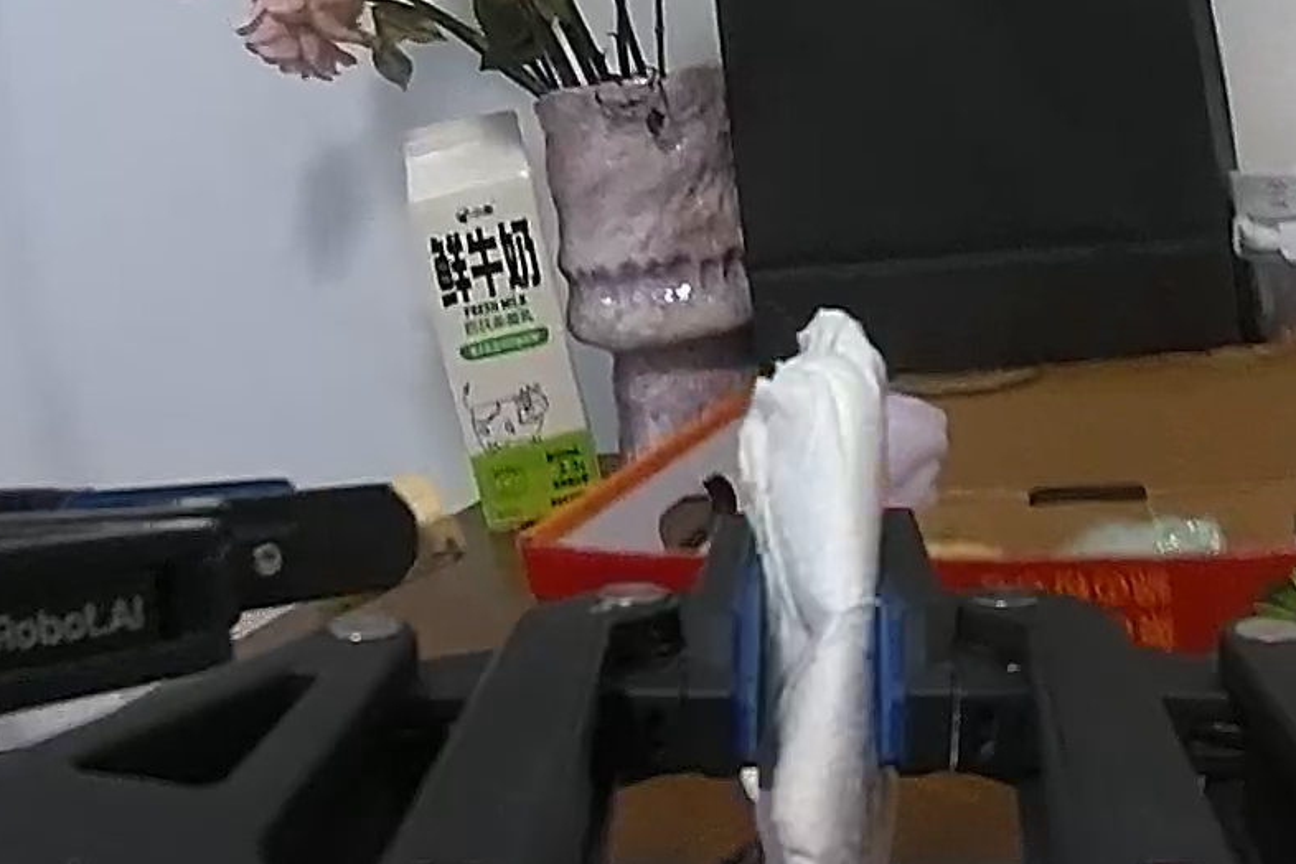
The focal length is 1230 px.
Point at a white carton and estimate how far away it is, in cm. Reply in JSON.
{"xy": [475, 213], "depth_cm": 66.0}
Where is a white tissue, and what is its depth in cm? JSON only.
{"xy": [813, 421], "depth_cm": 13.0}
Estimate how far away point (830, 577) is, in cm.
11.5
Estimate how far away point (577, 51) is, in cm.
65.7
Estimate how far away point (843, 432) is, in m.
0.13
